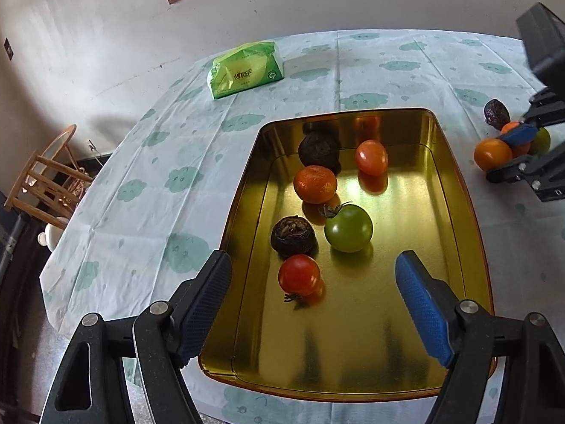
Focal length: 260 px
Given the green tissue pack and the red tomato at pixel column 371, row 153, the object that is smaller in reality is the red tomato.
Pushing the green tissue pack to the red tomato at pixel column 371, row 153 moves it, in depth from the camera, closer
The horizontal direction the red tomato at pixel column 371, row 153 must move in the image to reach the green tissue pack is left.
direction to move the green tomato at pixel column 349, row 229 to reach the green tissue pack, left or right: left
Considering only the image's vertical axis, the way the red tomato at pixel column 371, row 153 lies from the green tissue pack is down.
